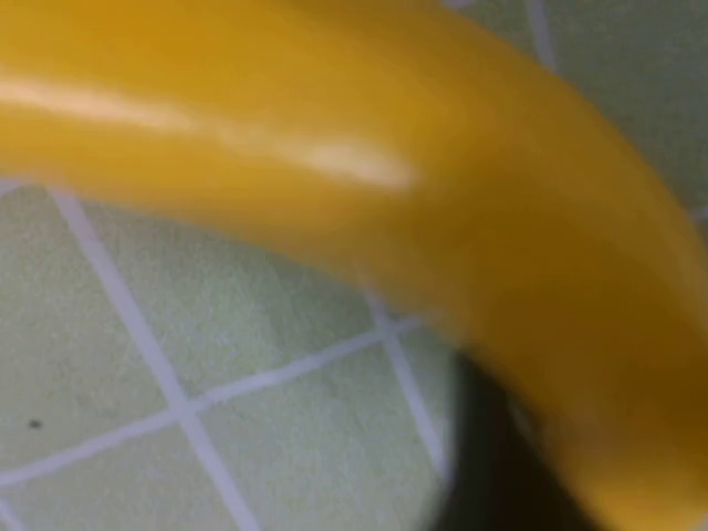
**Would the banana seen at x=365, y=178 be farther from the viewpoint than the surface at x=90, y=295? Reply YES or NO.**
NO

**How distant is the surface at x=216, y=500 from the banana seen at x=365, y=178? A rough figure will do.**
~8cm

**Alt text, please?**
Close-up of a smooth, curved yellow object, like a banana, over a pale green surface with light grid lines.

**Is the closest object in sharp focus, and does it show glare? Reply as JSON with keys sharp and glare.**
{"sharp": false, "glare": true}

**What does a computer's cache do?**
It keeps frequently used data close at hand so it can be accessed faster.

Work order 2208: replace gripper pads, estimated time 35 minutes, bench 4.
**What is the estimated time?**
The estimated time is 35 minutes.

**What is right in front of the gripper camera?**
A curved, glossy yellow object

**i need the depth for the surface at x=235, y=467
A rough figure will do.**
~13cm

